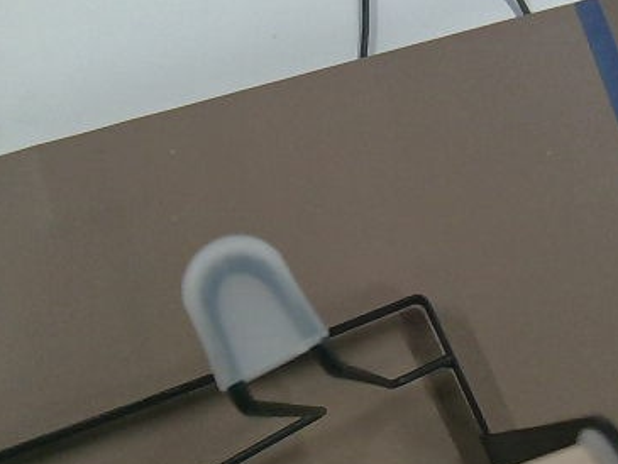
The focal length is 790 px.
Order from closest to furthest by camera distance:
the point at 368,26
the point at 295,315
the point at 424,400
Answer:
the point at 295,315
the point at 424,400
the point at 368,26

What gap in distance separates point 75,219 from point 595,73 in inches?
8.50

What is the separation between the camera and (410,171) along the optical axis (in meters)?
0.31

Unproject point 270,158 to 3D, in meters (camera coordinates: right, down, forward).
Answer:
(-0.015, -0.029, 0.320)

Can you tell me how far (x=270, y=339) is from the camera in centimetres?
13.8

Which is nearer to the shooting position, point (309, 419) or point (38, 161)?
point (309, 419)

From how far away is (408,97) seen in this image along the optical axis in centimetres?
32.1

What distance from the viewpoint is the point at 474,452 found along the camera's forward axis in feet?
0.91

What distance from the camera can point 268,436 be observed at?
28.5 centimetres

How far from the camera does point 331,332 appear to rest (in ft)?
0.96

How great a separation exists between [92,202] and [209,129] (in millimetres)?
55

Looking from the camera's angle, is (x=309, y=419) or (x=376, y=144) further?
(x=376, y=144)

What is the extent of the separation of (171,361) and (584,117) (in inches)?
7.41

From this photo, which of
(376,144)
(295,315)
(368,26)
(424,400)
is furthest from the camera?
(368,26)

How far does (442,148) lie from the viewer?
1.030 feet

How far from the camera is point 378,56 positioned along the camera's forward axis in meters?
0.33

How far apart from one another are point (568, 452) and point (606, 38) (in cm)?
25.1

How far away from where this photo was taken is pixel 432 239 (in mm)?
304

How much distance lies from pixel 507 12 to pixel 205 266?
353 millimetres

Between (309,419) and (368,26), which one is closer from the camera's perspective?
(309,419)

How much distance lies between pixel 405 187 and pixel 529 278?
0.197 ft

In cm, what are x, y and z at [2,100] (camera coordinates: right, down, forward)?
(-16.8, -7.2, 45.6)

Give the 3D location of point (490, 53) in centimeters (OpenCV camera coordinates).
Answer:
(7.4, -7.3, 32.3)
